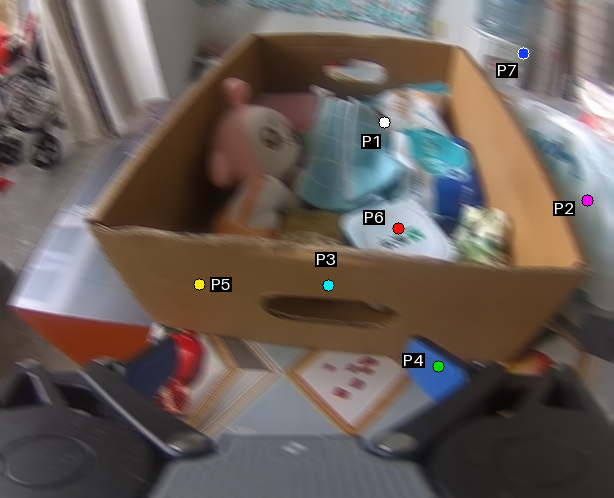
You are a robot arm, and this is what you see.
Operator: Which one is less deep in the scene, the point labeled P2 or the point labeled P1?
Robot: point labeled P2
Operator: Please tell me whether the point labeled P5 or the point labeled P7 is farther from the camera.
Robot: point labeled P7
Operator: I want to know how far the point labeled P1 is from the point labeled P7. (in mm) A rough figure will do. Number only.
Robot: 1540
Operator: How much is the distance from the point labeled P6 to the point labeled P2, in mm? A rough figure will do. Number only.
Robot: 174
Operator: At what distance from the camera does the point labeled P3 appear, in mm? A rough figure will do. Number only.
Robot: 181
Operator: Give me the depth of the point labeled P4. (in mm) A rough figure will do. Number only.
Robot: 108
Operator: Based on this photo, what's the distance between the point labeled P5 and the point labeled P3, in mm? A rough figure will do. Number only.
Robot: 78
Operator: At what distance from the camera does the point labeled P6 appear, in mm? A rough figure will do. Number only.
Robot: 239
